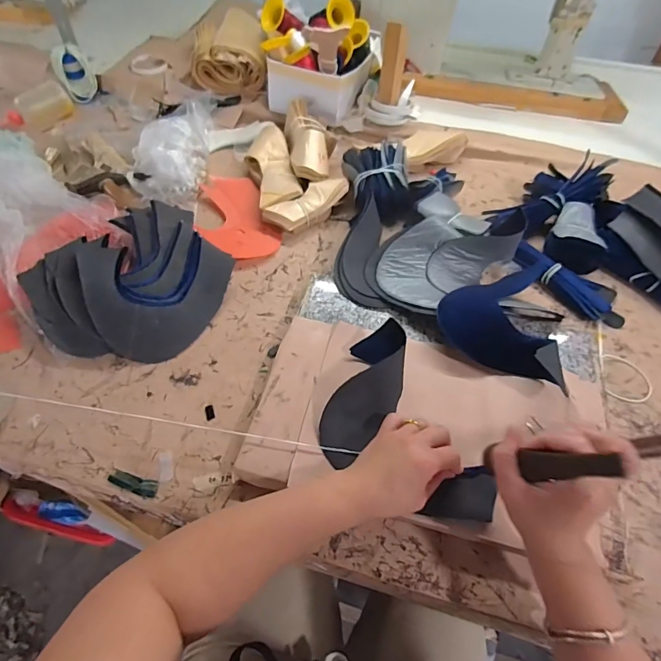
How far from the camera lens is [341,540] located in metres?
0.419

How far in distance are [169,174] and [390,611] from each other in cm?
74.2

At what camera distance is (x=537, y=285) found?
0.628 metres

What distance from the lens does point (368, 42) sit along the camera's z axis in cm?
82.0

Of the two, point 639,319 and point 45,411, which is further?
point 639,319

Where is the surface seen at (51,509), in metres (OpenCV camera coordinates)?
(-0.589, 0.379, 0.879)

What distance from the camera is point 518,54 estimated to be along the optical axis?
1.090 metres

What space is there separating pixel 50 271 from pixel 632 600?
2.494 ft

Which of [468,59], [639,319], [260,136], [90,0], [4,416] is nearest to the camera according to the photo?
[4,416]

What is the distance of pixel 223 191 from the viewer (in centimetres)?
72.5

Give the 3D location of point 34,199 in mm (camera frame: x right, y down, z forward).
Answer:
(-444, -197, 625)

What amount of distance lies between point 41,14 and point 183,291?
1033 millimetres

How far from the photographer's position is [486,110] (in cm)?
91.1

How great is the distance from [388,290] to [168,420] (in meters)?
0.325

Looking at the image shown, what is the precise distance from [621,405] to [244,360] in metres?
0.480

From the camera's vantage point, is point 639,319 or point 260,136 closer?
point 639,319

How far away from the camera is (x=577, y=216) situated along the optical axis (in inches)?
25.44

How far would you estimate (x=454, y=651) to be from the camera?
0.528m

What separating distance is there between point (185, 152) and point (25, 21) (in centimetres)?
76.0

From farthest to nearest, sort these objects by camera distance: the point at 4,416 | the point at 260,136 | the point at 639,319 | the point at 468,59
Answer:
the point at 468,59, the point at 260,136, the point at 639,319, the point at 4,416

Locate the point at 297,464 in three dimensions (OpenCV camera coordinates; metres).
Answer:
(-0.035, 0.142, 0.441)

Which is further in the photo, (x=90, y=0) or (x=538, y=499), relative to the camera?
(x=90, y=0)

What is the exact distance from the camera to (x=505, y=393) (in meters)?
0.501
